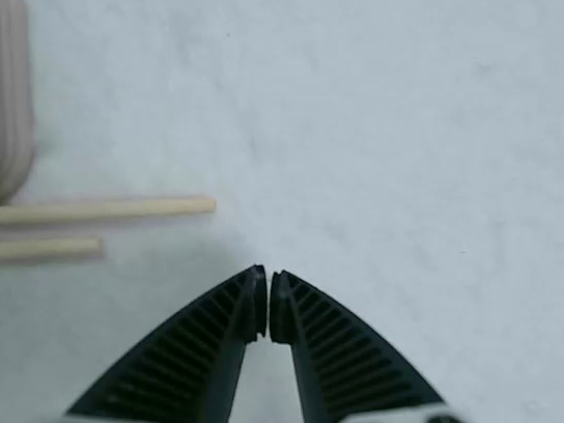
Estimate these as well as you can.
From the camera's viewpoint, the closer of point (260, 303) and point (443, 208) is point (260, 303).
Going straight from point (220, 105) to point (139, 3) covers 40 millimeters.
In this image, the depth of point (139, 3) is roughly 151 millimeters.
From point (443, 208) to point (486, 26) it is 59 millimeters.
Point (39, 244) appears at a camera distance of 156 millimeters.
